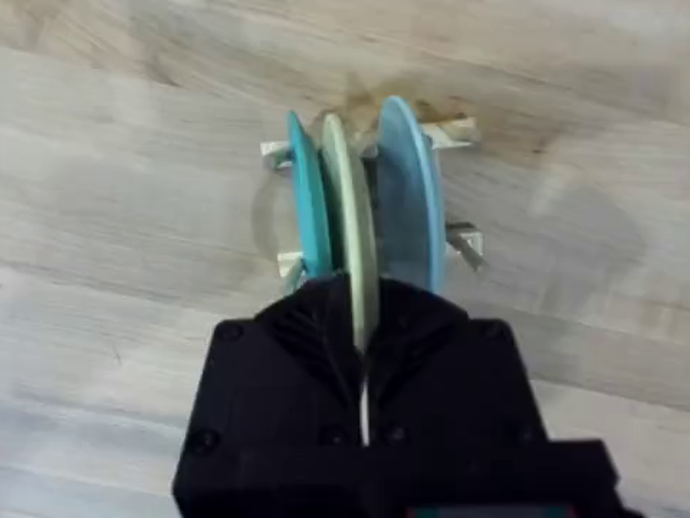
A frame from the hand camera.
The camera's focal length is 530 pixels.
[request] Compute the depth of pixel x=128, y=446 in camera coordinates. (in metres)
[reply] 0.37 m.
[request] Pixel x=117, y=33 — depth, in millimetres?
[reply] 309 mm.
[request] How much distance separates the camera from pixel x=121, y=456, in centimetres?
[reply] 38 cm.
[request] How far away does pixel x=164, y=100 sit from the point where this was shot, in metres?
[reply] 0.32 m.
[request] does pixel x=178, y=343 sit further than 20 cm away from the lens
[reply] Yes.
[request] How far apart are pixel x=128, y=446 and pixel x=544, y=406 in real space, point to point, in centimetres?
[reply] 29 cm.
